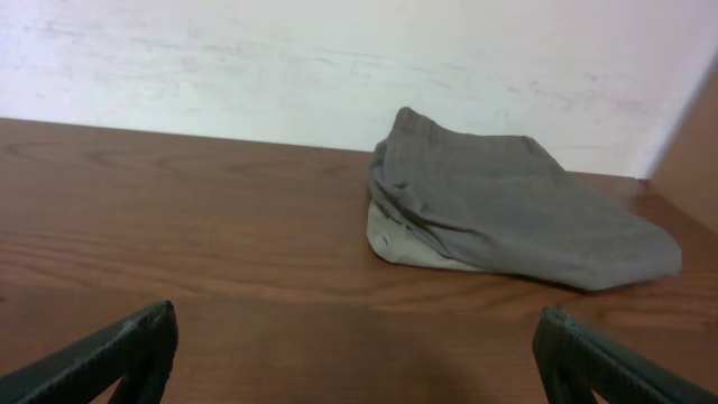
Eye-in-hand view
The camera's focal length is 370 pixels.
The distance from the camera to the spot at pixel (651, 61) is 549 mm.
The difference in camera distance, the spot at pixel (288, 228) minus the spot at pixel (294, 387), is 160 mm.
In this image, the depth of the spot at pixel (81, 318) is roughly 284 mm.
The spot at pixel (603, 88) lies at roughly 569 mm from the camera.
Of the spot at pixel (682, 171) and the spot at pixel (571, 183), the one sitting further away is the spot at pixel (682, 171).
